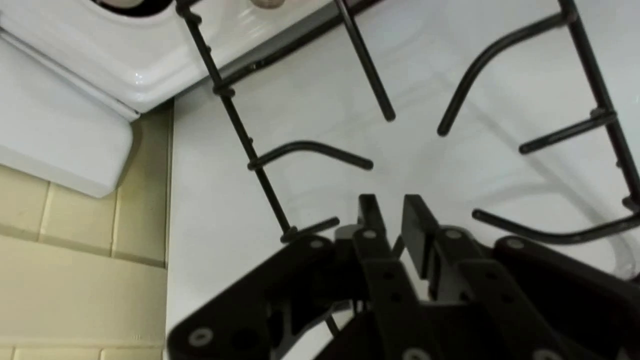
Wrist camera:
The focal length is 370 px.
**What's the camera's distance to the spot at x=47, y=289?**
Approx. 382 mm

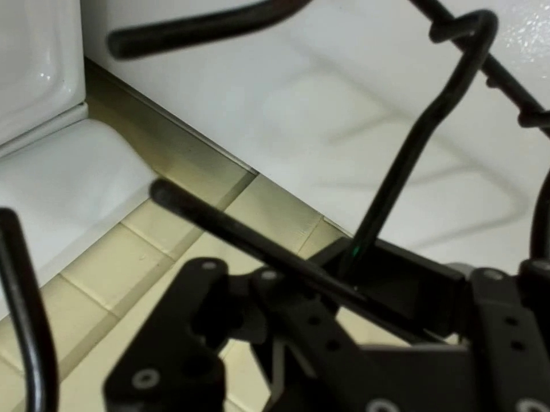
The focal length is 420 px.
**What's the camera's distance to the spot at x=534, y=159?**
Approx. 330 mm

